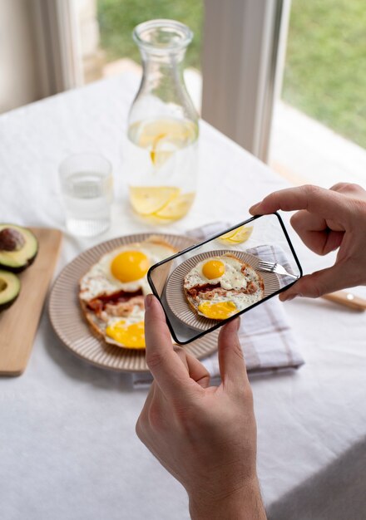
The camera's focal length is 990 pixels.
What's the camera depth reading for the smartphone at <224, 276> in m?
1.033 m

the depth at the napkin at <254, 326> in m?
1.192 m

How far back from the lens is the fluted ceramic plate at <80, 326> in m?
1.189 m

